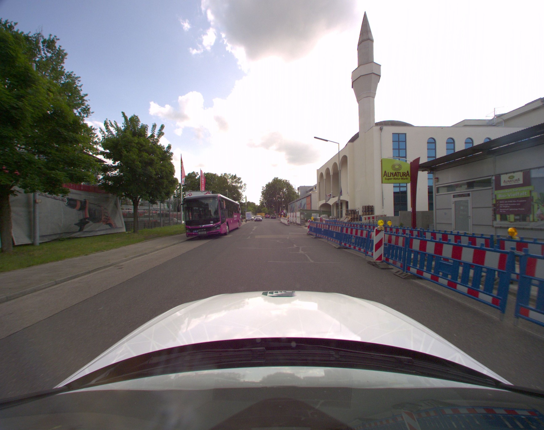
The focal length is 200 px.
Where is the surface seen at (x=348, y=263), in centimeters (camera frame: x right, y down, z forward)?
(223, 152, 630)

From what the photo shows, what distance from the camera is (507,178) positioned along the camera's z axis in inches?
408

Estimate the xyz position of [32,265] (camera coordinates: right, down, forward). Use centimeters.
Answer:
(-812, 169, 680)

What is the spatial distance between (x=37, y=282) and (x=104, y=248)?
5504 mm

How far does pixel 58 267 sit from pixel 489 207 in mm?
19602

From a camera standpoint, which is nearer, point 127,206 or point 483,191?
point 483,191

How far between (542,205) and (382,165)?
7.26 metres

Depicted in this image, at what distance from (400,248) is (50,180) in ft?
42.0

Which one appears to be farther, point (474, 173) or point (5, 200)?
point (474, 173)

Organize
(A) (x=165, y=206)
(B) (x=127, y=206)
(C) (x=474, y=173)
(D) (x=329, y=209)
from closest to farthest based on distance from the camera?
(C) (x=474, y=173) → (B) (x=127, y=206) → (A) (x=165, y=206) → (D) (x=329, y=209)

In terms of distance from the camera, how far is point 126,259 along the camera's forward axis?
8043 millimetres

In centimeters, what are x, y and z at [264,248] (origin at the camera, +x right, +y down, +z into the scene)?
(-52, 153, 905)

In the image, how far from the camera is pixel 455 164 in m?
13.2

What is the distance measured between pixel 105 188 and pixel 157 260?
1125cm

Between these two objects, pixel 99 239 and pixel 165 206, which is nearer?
pixel 99 239

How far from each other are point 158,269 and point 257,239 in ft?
22.4

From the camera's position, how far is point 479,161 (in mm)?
11763

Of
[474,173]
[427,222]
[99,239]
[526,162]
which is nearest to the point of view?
[526,162]

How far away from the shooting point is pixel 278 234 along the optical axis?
15054mm

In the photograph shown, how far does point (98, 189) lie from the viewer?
1580 cm

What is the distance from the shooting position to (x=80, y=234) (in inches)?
553

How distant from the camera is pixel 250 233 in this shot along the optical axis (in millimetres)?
16380

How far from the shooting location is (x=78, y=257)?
319 inches
